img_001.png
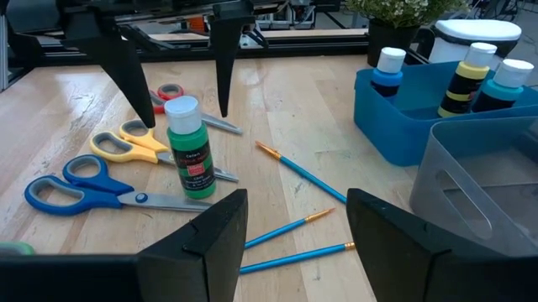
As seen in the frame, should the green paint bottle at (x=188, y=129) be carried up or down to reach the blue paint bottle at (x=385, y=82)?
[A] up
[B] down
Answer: [A] up
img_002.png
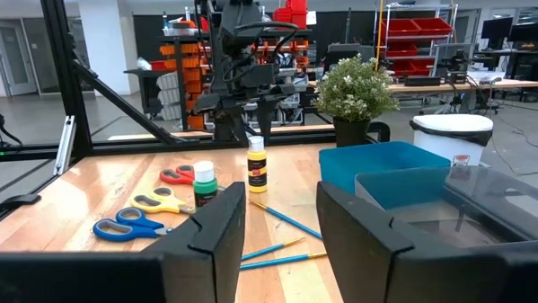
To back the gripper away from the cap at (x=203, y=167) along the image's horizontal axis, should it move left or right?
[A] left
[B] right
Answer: [B] right
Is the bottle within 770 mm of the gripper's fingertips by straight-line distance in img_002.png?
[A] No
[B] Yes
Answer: [B] Yes
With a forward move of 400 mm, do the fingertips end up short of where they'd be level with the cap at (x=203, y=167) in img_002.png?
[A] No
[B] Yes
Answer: [A] No
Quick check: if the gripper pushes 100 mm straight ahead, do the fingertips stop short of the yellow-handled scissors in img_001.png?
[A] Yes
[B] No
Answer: [A] Yes
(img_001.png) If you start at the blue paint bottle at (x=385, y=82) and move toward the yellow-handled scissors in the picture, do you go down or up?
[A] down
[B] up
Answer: [A] down
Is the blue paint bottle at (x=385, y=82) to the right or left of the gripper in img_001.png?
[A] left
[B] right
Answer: [B] right
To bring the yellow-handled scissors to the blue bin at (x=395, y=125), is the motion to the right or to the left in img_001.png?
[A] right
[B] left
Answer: [A] right
